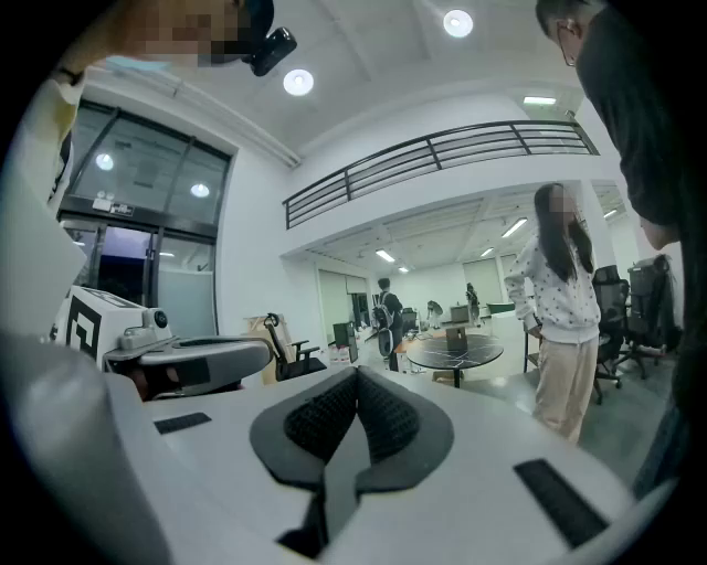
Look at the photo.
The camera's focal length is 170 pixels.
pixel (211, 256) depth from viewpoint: 2.45 m.
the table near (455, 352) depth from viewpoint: 1.20 m.
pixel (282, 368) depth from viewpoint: 1.78 m.
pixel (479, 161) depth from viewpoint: 1.81 m.
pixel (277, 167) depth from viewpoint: 3.53 m.
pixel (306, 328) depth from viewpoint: 3.78 m.
